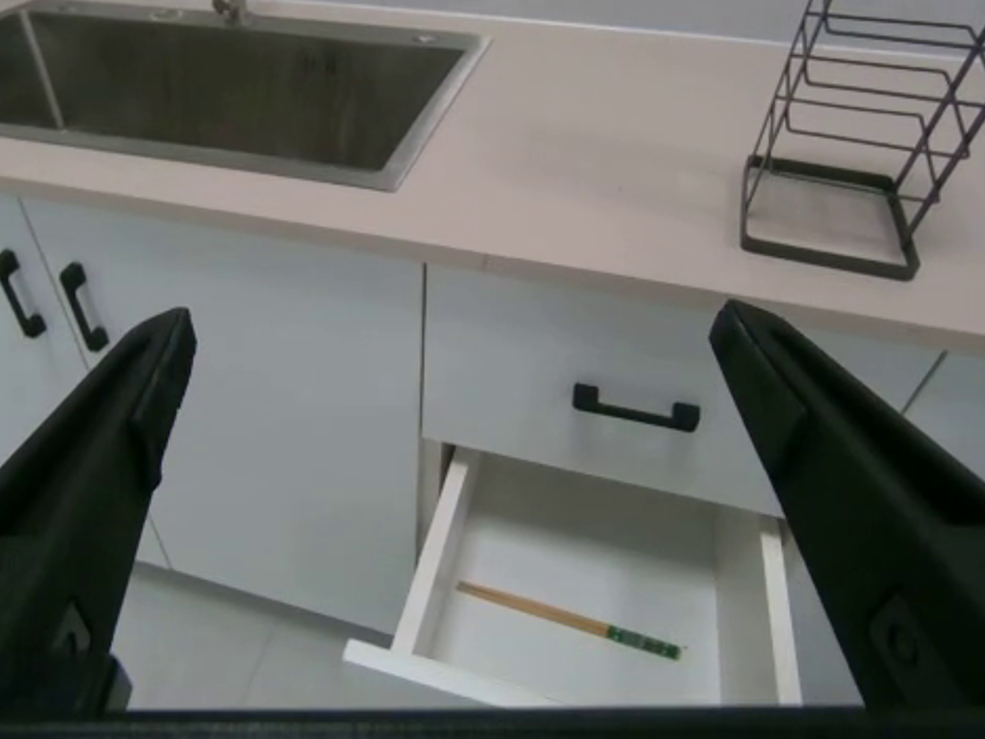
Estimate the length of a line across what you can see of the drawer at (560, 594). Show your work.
True size ≈ 32.6 cm
Opposite edges: (418, 563), (791, 646)
Size in pixels = sqrt((791 - 418)^2 + (646 - 563)^2) = 382 px
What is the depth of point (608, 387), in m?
0.58
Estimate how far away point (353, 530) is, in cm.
82.5
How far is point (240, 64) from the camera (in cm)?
93.3
